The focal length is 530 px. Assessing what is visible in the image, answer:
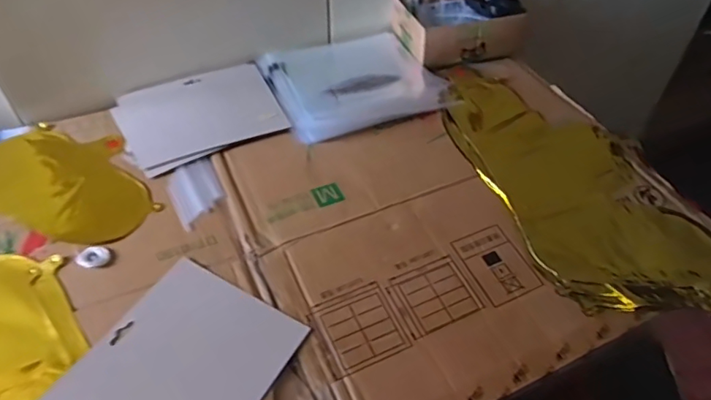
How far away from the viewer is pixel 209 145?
28.39 inches

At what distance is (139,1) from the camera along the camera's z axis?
2.353ft

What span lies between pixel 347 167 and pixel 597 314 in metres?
0.34

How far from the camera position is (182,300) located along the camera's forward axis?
1.825 feet

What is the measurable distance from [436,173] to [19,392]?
1.636 ft

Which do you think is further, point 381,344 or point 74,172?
point 74,172

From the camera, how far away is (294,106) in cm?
76.0

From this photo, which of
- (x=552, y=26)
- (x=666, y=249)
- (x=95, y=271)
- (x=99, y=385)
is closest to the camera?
(x=99, y=385)

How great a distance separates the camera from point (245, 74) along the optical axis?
0.82 m

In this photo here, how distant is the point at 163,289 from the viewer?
565 millimetres

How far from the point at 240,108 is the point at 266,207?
0.19 m

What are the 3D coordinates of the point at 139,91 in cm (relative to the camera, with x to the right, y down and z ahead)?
(-31.9, -16.1, 79.5)

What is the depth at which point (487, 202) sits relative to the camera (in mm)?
669

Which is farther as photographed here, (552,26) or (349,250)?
(552,26)

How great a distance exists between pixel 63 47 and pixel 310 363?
0.52m

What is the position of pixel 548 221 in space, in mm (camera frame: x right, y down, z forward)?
(237, 26, 646)

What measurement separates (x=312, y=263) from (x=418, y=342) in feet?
0.47

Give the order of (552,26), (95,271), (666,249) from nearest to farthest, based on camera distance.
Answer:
(95,271)
(666,249)
(552,26)

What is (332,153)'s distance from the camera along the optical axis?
712mm

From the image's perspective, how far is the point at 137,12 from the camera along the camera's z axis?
0.72 m

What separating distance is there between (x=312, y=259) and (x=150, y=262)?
0.573 feet

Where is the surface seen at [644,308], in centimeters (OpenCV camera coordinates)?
(31.8, 12.0, 57.8)

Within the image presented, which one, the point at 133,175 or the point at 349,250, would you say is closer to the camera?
the point at 349,250
